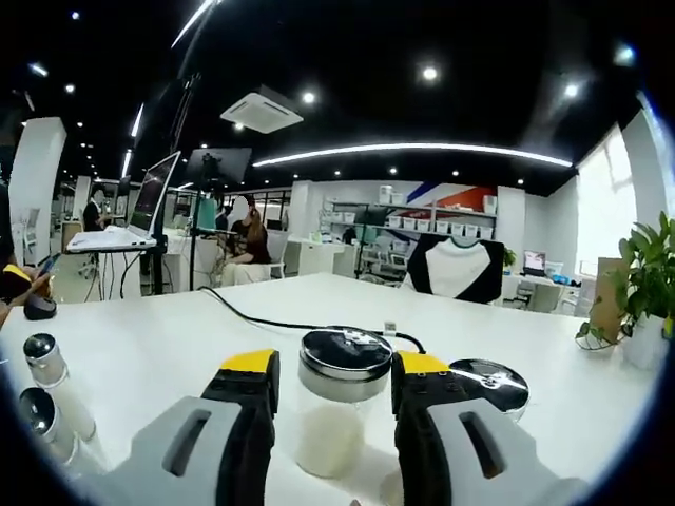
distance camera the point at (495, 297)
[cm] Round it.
Its depth is about 69 cm.

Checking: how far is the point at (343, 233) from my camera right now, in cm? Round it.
Around 577 cm.

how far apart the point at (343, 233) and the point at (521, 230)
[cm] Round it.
Approximately 436 cm.

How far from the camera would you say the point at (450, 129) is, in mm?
About 2906 mm.

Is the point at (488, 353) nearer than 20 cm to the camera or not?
No.

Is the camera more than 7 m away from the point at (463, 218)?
No.

